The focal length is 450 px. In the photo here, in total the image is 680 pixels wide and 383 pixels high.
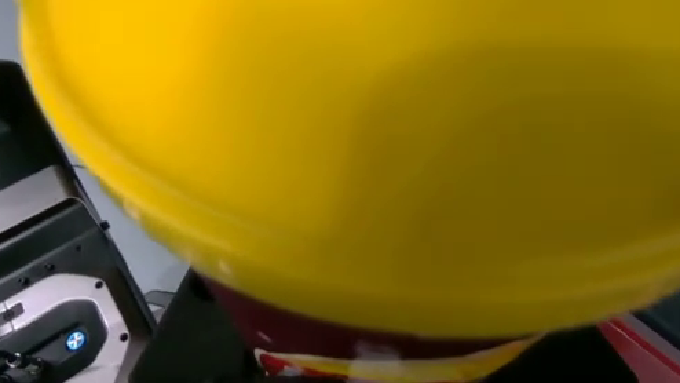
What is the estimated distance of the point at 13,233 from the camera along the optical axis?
42.7cm

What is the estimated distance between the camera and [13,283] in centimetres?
45.0

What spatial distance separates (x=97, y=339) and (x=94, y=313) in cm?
2.7

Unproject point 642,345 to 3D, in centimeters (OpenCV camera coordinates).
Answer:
(14.1, 7.2, 22.0)

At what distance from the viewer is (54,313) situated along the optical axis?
0.46 metres

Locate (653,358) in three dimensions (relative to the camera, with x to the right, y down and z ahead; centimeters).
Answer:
(14.5, 7.8, 21.9)

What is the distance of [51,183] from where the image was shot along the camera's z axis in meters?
0.44

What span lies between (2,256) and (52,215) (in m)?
0.06

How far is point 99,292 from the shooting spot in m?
0.47

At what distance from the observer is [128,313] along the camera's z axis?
1.518 ft

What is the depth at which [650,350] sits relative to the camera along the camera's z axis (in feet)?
0.72

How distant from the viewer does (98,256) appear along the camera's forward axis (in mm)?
471

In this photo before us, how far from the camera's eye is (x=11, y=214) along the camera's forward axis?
0.43m

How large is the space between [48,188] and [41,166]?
2.8 centimetres

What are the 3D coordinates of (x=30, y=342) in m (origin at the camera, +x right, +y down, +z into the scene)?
(-0.319, 0.156, 0.456)
